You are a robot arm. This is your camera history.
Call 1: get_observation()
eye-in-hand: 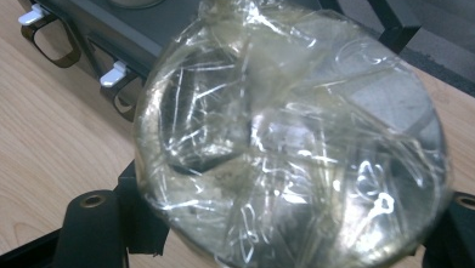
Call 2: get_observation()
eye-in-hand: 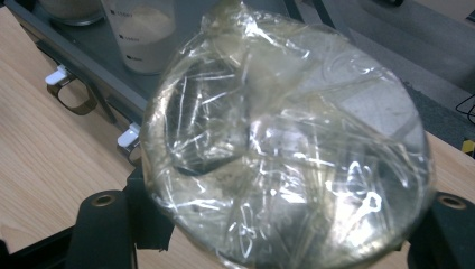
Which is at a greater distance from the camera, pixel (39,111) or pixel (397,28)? Pixel (397,28)
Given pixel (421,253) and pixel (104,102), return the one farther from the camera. Pixel (104,102)
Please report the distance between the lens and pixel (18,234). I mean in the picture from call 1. 0.231 m
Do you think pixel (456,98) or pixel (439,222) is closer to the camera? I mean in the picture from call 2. Pixel (439,222)
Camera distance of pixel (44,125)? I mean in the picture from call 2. 0.315 m
